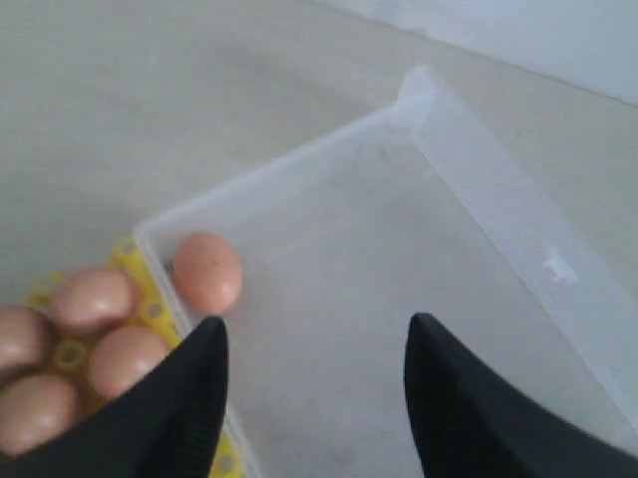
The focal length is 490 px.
1. From this vantage point, how far off is pixel <359, 444>?
A) 313 mm B) 80 mm C) 41 mm D) 158 mm
A
2. Please estimate how far pixel <262, 17> lies from the lone egg at <208, 271>.
A) 162 mm B) 286 mm
B
3. depth check: the lone egg at <208, 271> beyond pixel <581, 302>?
A) No B) Yes
A
